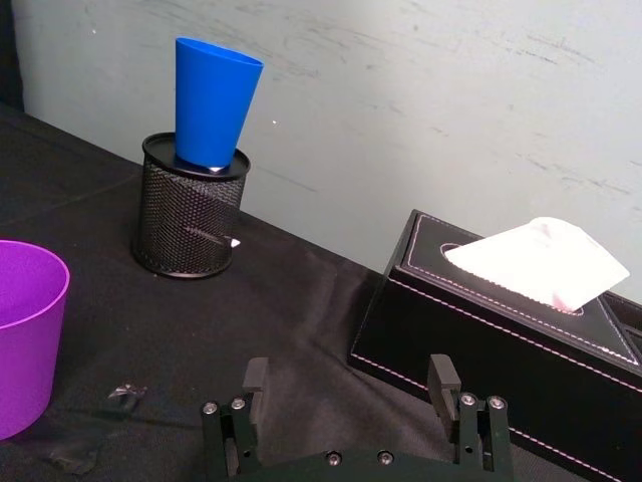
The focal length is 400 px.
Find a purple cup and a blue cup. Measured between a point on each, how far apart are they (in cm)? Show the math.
Purple cup: pixel (34, 276), depth: about 19.7 cm
Blue cup: pixel (217, 77), depth: about 26.6 cm
Gap in the image plane: about 14.8 cm
Depth gap = 26.6 - 19.7 = 6.9 cm
Distance = sqrt(gap in the image plane^2 + depth gap^2) = sqrt(14.8^2 + 6.9^2) = 16.3 cm
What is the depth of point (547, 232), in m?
0.292
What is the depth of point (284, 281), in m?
0.372
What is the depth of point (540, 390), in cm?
26.6
